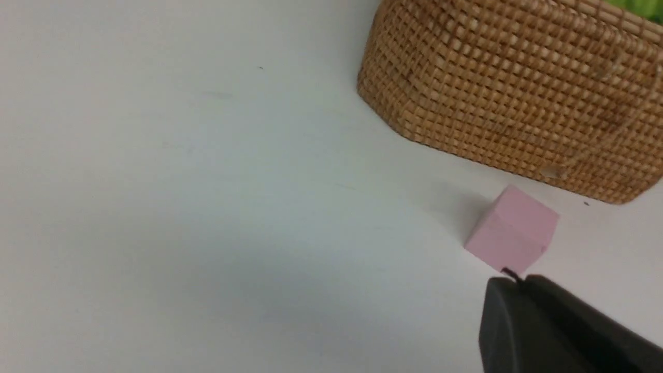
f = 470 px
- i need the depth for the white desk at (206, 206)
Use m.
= 0.241
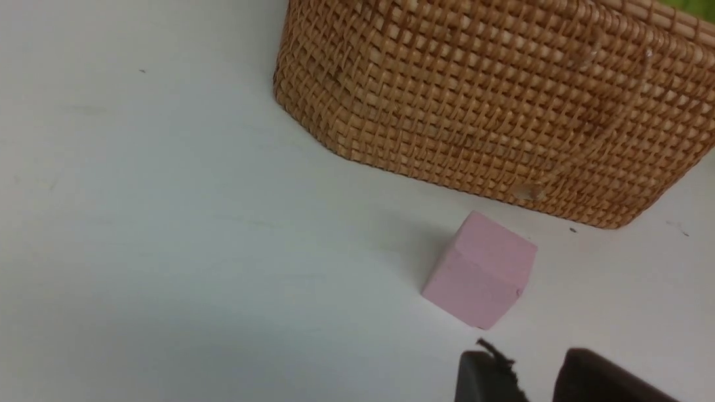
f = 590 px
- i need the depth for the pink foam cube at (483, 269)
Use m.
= 0.250
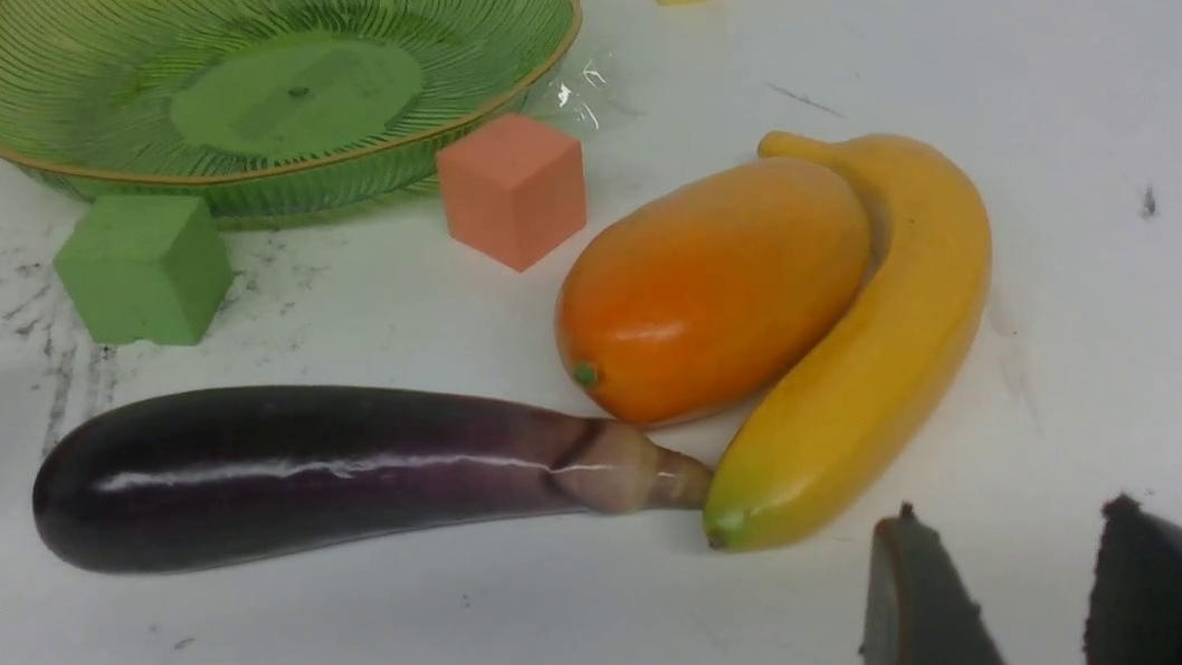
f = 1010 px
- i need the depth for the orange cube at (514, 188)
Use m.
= 0.325
